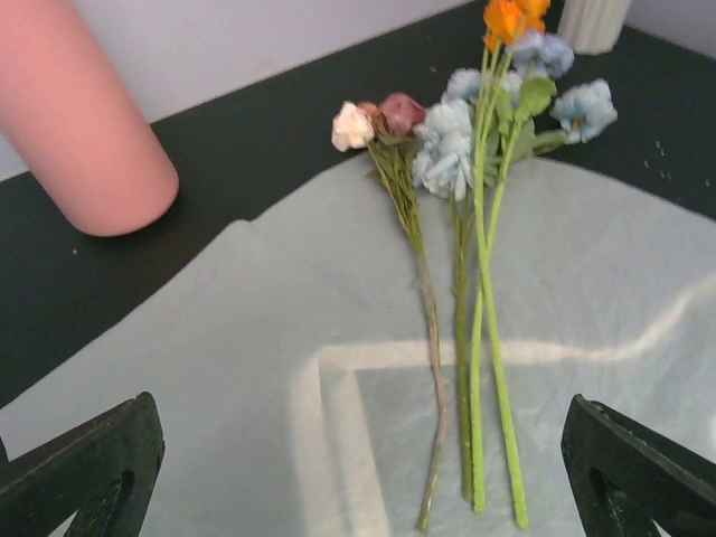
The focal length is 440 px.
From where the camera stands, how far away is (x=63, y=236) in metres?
0.47

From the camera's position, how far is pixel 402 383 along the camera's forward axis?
342 mm

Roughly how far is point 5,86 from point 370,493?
1.323 ft

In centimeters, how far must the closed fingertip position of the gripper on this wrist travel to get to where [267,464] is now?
24.7

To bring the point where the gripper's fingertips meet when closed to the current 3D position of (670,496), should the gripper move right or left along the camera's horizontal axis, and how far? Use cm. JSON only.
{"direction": "right", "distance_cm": 4.4}

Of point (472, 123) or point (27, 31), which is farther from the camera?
point (472, 123)

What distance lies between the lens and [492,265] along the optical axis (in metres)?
0.40

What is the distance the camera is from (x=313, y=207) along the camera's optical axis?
0.46 meters

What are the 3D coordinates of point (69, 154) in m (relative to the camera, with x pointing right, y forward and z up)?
(-0.254, 0.380, 0.102)

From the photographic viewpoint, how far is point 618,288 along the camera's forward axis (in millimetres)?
371

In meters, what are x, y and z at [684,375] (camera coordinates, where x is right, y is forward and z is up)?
(0.241, 0.322, -0.077)

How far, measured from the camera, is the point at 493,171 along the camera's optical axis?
0.45m

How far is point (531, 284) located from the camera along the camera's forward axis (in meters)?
0.39

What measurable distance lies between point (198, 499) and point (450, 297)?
249 mm

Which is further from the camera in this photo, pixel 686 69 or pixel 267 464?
pixel 686 69

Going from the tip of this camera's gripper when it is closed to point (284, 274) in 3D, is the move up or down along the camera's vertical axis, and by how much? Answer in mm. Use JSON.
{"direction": "up", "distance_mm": 30}

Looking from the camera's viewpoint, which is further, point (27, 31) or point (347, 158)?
point (347, 158)

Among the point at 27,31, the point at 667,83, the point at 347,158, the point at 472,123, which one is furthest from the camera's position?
the point at 667,83

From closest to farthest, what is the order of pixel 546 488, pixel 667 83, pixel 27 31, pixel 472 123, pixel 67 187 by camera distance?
pixel 546 488 < pixel 27 31 < pixel 67 187 < pixel 472 123 < pixel 667 83

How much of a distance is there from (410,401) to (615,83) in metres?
0.52

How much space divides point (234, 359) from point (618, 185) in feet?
1.31

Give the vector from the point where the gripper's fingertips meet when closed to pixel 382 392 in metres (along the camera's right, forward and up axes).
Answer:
(0.016, 0.243, -0.060)

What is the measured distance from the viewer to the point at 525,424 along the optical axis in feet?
1.03

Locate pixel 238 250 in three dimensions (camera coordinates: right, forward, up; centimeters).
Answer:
(-11.6, 41.9, 2.0)

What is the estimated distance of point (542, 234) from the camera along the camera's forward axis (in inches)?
16.45

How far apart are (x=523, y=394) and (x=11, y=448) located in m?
0.39

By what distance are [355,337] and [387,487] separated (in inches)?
4.66
